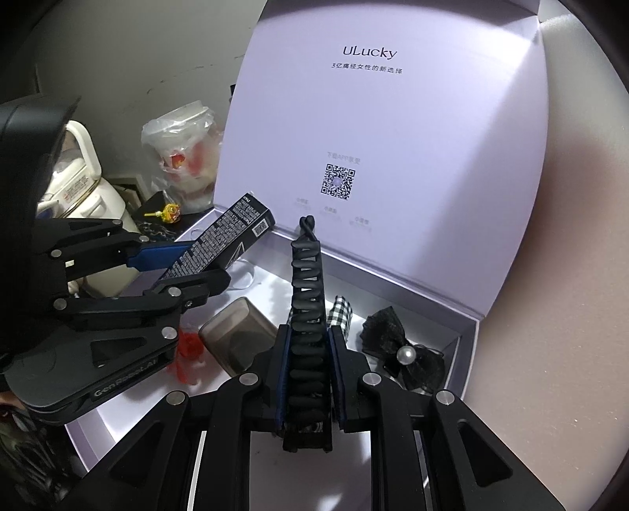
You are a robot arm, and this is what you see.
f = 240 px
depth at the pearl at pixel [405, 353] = 13 centimeters
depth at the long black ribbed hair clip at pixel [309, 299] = 11 centimeters
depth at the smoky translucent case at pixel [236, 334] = 15 centimeters
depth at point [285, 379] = 8 centimeters
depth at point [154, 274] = 16 centimeters
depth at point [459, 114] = 9 centimeters
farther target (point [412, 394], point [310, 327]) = point [310, 327]
